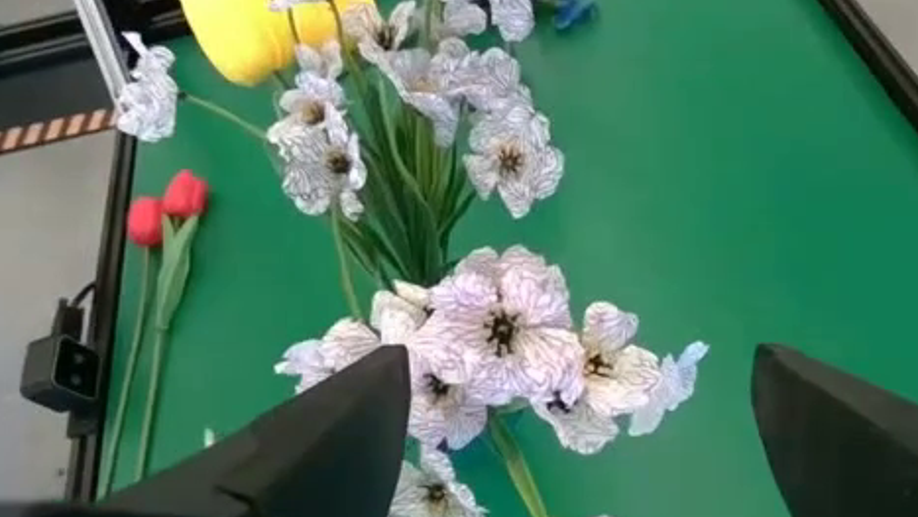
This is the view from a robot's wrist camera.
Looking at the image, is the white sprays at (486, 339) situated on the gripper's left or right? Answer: left
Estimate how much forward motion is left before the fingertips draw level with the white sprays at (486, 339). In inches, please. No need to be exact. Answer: 2
